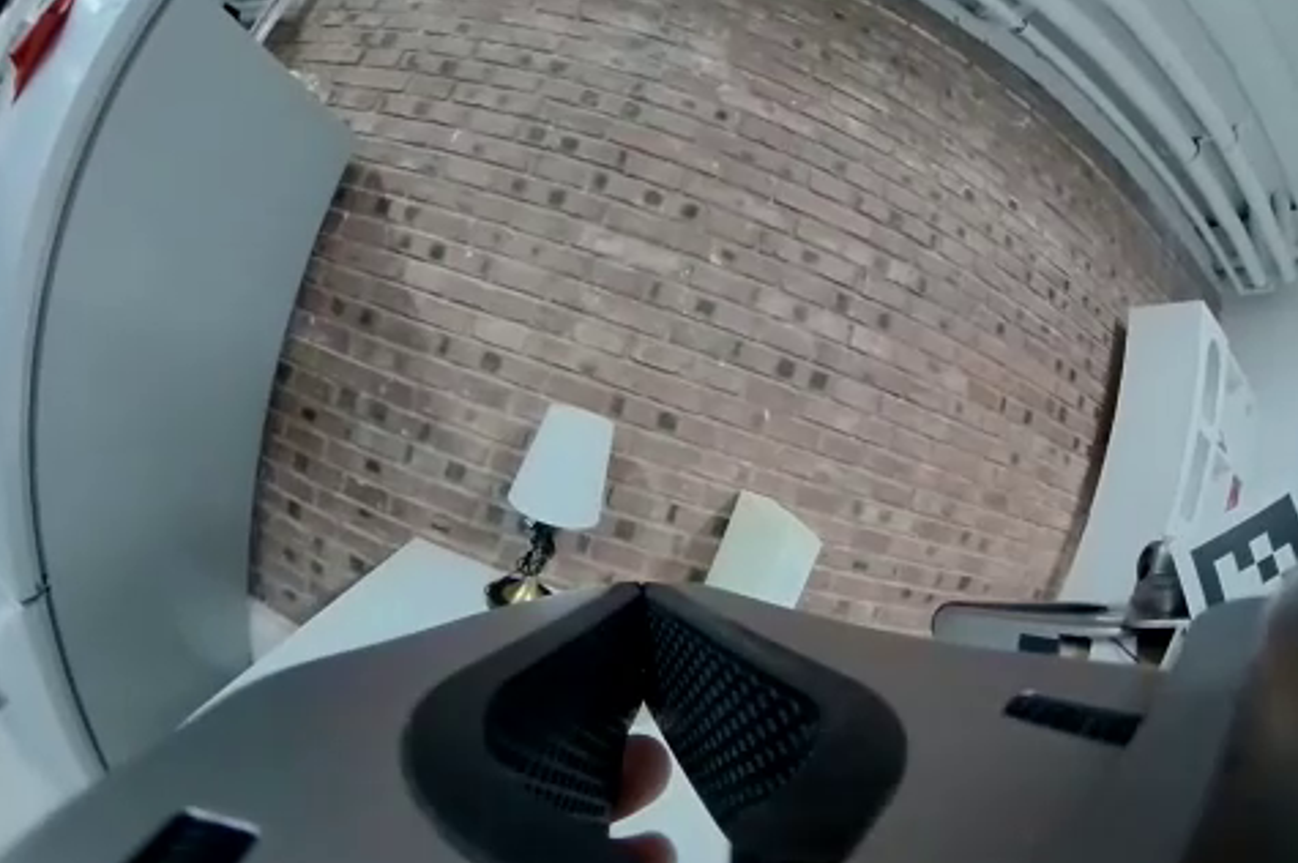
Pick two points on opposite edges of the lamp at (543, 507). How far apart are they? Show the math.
Real size ≈ 14.1 cm
Opposite edges: (510, 500), (595, 520)
Apparent size = √((595 - 510)² + (520 - 500)²) = 87 px
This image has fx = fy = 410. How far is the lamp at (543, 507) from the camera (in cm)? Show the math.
Depth = focal length · real size / apparent size = 410 · 14.1 / 87 = 66.4 cm
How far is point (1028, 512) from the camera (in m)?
0.906
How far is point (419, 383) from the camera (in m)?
0.772
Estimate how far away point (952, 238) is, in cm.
86.1
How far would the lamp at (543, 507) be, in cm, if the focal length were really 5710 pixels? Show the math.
Depth = focal length · real size / apparent size = 5710 · 14.1 / 87 = 925.4 cm
